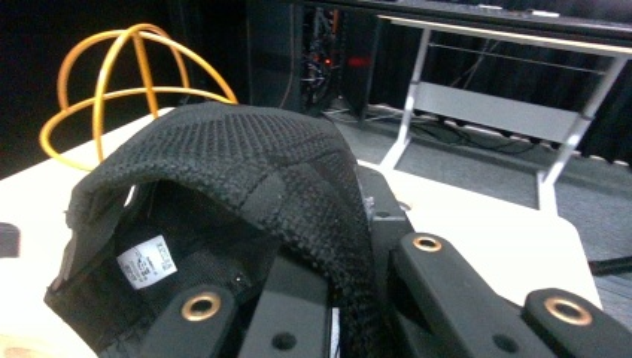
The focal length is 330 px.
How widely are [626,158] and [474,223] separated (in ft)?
6.71

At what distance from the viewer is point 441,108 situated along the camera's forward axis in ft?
5.56

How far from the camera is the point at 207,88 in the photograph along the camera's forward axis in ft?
5.39

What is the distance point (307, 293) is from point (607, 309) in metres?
1.45

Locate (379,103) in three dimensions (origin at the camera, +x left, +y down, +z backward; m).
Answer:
(-0.451, -0.528, -2.283)

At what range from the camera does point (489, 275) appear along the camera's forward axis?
15.58 inches

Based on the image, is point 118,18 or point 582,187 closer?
point 118,18

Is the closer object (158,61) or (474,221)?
(474,221)

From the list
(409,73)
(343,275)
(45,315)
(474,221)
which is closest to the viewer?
(343,275)

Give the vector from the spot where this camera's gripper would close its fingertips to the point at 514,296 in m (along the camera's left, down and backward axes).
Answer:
(-0.222, 0.129, -0.259)

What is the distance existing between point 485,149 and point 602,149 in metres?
0.65

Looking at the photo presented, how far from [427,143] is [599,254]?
3.128 ft

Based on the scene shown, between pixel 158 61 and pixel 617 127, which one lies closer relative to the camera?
pixel 158 61

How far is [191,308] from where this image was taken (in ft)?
0.19

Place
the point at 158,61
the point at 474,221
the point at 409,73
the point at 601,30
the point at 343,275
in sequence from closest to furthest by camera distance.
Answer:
the point at 343,275, the point at 474,221, the point at 601,30, the point at 158,61, the point at 409,73

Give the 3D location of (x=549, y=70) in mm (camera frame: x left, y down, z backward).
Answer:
(-1235, -569, -1697)

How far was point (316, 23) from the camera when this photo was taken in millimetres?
1973

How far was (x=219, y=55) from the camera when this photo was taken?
5.272 feet

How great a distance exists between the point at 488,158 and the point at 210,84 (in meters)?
1.57

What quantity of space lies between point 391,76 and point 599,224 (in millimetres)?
1367

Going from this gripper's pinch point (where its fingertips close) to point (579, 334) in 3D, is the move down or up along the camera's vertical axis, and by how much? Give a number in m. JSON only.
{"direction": "down", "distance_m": 0.018}

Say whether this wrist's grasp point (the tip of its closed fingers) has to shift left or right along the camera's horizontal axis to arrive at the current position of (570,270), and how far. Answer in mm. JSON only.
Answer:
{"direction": "right", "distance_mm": 315}

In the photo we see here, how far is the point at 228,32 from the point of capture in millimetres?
1542

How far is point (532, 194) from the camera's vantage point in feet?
5.18

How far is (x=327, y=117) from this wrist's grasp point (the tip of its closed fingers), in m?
2.09

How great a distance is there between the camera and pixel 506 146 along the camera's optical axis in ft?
6.34

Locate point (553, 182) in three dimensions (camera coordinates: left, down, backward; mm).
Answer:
(-1166, 20, -1573)
